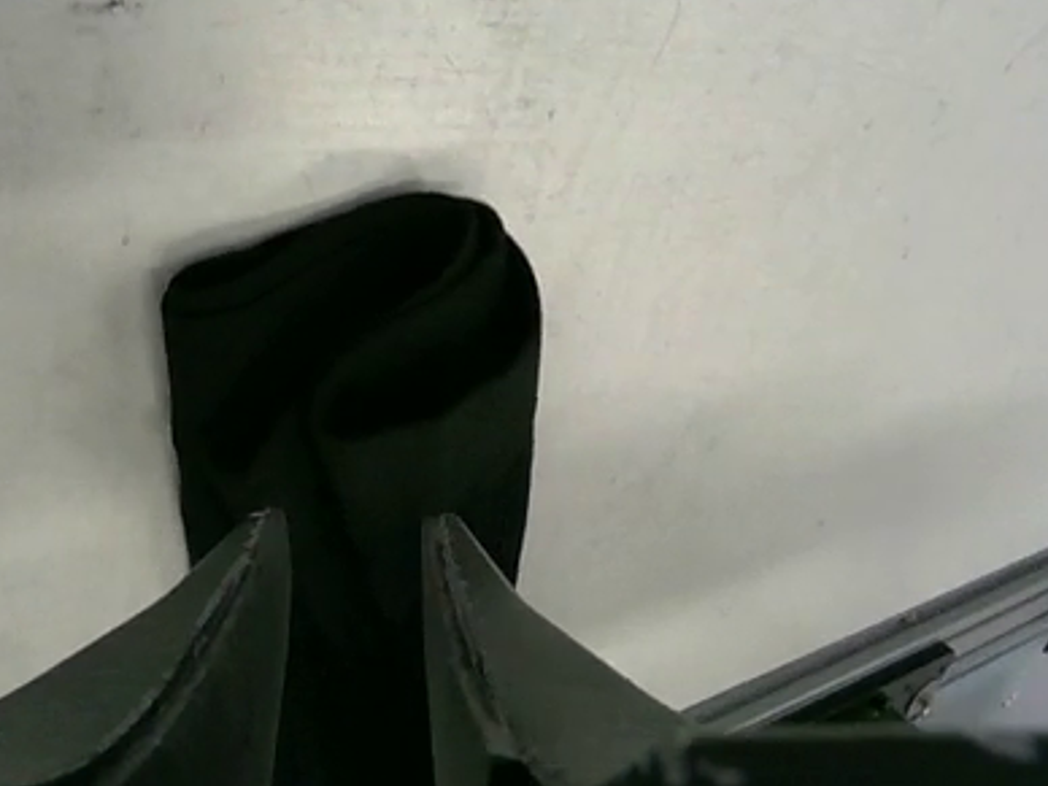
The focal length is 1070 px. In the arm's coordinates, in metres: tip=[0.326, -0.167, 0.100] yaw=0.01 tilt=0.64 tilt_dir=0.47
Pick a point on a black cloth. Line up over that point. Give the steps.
Black cloth: pixel (355, 355)
Going straight down, the gripper lands at: (124, 277)
Offset right in the picture: about 0.045 m
Offset up in the picture: about -0.026 m
Picture right, in the arm's axes = (cos(yaw), sin(yaw)) = (cos(0.01), sin(0.01)) = (1.000, 0.010)
Picture up, in the arm's axes = (-sin(yaw), cos(yaw)) = (-0.010, 1.000)
Move = offset right * picture right + offset up * picture up = 0.045 * (1.000, 0.010) + (-0.026) * (-0.010, 1.000) = (0.045, -0.026) m
Goal = tip + move = (0.326, -0.167) + (0.045, -0.026) = (0.371, -0.193) m
Length of the move = sqrt(0.045^2 + (-0.026)^2) = 0.052 m
Lined up to begin with (within 0.02 m)? 0.052 >= 0.02, so no
